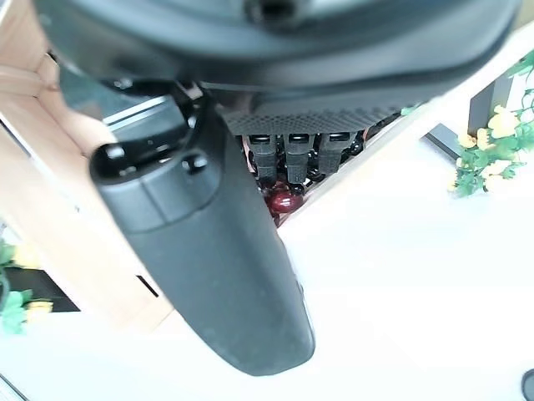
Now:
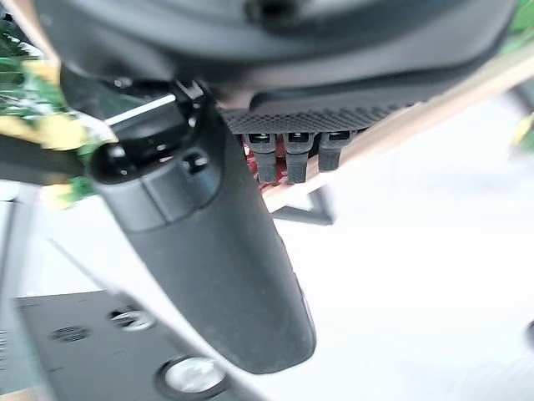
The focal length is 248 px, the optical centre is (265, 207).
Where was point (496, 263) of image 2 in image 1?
[472, 308]
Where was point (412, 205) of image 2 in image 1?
[376, 259]
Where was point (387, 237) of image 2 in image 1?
[360, 296]
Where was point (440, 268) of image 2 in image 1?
[419, 323]
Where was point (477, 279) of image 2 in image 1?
[459, 329]
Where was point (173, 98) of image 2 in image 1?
moved
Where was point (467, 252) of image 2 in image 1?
[440, 301]
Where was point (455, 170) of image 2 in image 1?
[405, 219]
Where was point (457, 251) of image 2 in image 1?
[431, 302]
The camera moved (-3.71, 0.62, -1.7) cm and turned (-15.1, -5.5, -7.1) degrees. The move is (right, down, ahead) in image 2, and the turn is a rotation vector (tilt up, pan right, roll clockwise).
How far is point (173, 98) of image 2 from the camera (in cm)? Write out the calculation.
Same point in image 1: it moved, so can't triangulate
Depth ~ 5.2 cm
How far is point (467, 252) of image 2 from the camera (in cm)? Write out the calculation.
Same point in image 1: (440, 301)
Lens distortion: small
With the camera's turn undone = (440, 301) rotated by (15.1, 5.5, 7.1) degrees = (454, 257)
Shift in x = 454 - 467 = -13 px
Pixels from centre = 454 - 265 = 189 px
Depth = (focal length * move right - pixels from centre * move ahead) / shift = (248 * (-3.71) - 189 * (-1.7)) / (-13) = (-920.08 - (-321.3)) / (-13) = -598.78 / (-13) = 46.1 cm
